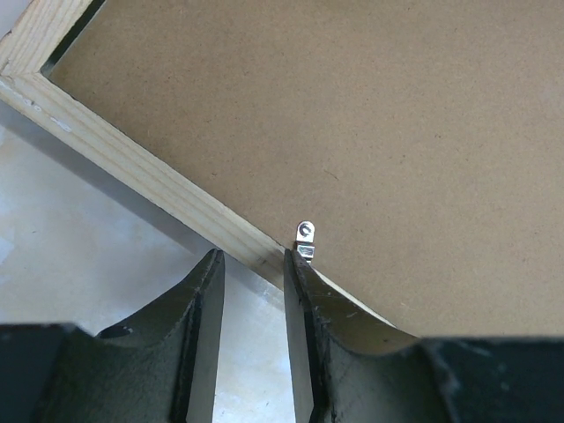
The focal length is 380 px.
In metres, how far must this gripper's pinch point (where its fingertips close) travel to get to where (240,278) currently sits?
0.023

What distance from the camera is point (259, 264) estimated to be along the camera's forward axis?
0.150 metres

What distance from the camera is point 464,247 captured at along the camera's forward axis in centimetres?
19.1

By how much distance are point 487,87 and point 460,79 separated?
16mm

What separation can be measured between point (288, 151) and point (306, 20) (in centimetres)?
5.6

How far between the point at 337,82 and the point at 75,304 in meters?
0.144

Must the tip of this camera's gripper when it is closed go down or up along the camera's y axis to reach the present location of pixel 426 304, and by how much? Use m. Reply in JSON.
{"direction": "down", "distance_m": 0.025}

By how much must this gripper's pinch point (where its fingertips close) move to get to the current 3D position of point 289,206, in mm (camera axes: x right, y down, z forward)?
(14, -21, 14)

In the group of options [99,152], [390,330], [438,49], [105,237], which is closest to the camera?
[390,330]

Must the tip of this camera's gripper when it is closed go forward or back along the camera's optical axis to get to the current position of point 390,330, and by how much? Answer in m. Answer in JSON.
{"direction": "back", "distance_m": 0.071}

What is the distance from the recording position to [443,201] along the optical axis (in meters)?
0.186

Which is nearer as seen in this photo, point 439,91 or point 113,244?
point 113,244

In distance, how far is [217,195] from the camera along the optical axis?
0.502ft

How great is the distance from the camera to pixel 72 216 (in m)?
0.146

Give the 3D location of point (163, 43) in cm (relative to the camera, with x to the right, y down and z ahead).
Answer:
(-4.6, -6.5, 14.4)

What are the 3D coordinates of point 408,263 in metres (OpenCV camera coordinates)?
(0.058, 0.024, 0.182)

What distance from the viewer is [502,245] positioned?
0.197 meters

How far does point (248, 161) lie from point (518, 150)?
0.137 metres

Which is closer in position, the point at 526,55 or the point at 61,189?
the point at 61,189

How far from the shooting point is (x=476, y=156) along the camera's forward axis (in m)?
0.190

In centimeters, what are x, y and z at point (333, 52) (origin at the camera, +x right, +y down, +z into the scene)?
(2.2, -6.9, 16.6)

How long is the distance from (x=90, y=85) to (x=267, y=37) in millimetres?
73

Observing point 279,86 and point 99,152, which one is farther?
point 279,86

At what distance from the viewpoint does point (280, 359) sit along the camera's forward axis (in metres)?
0.177

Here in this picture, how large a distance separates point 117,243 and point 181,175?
1.66 inches

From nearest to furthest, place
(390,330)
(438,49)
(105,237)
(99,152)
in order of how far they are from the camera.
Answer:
(390,330), (99,152), (105,237), (438,49)

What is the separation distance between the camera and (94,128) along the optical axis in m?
0.129
